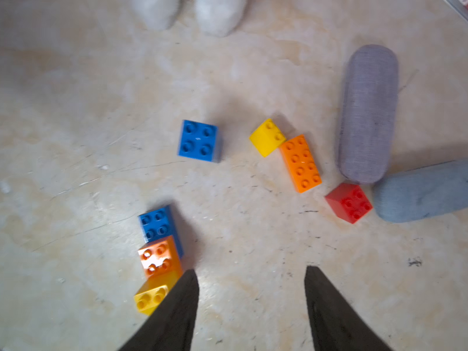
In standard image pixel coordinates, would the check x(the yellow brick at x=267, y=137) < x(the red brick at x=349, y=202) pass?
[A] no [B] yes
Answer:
[B] yes
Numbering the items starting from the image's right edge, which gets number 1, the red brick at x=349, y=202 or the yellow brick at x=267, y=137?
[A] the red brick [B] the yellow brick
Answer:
[A] the red brick
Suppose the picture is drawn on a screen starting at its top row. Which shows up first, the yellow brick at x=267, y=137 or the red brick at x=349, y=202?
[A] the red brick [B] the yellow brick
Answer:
[B] the yellow brick
